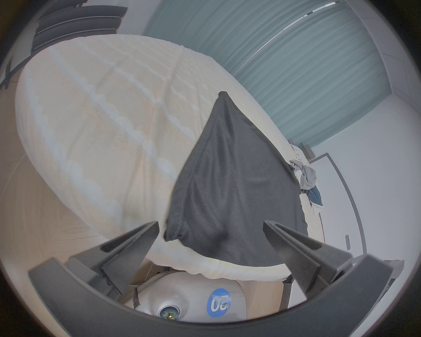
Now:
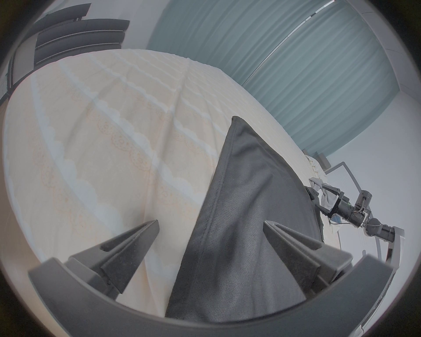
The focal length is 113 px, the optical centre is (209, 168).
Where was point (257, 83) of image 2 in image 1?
[248, 73]
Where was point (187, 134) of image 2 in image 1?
[180, 96]
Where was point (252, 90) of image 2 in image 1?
[242, 79]
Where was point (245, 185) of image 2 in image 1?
[222, 134]
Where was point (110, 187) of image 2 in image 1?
[130, 111]
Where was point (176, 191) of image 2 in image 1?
[172, 122]
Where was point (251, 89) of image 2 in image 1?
[241, 79]
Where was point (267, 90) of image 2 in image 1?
[257, 80]
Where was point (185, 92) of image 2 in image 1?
[179, 72]
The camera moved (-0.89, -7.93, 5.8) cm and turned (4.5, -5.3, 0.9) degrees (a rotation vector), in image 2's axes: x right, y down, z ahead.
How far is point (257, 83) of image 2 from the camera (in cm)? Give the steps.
Match in image 1: (248, 73)
Lens distortion: too large to triangulate
Estimated depth ≈ 114.0 cm
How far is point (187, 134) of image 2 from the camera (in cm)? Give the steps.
Match in image 1: (180, 96)
Lens distortion: too large to triangulate
Estimated depth ≈ 16.6 cm
